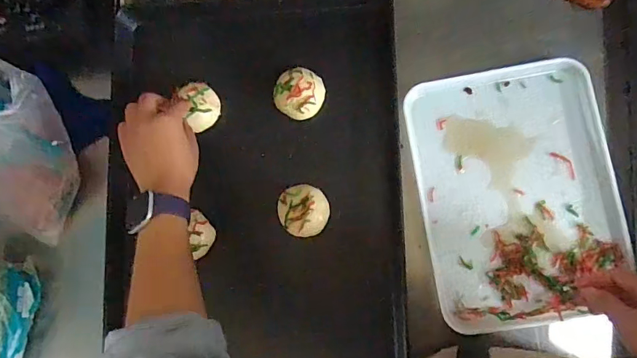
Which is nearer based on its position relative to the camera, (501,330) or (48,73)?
(501,330)

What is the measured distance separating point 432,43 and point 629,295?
0.399 m

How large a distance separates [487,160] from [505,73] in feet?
0.389

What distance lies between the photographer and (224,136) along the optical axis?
1.982 feet

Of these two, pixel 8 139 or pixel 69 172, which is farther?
pixel 69 172

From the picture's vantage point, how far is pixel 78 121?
630mm

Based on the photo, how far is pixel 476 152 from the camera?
22.53 inches

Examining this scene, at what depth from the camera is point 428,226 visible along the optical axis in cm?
55.5

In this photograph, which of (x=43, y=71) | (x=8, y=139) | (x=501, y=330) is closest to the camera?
(x=8, y=139)

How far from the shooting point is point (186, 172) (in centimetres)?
50.2

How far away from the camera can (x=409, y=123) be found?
1.879ft

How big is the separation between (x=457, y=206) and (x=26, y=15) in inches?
24.78

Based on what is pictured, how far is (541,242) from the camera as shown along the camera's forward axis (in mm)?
547

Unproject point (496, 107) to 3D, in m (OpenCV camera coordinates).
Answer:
(0.236, -0.094, 0.577)

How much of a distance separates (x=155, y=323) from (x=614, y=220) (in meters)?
0.534

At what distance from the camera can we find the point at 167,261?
420 mm

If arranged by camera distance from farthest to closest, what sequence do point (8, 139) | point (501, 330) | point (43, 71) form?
point (43, 71), point (501, 330), point (8, 139)

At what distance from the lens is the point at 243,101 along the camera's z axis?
1.984 feet

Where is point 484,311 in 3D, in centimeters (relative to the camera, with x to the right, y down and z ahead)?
(20.7, 16.6, 54.4)

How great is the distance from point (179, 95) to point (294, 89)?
155mm

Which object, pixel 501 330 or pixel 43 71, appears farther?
pixel 43 71

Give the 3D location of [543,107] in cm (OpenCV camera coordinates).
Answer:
(29.4, -9.4, 56.7)

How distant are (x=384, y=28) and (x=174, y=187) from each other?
1.117 ft
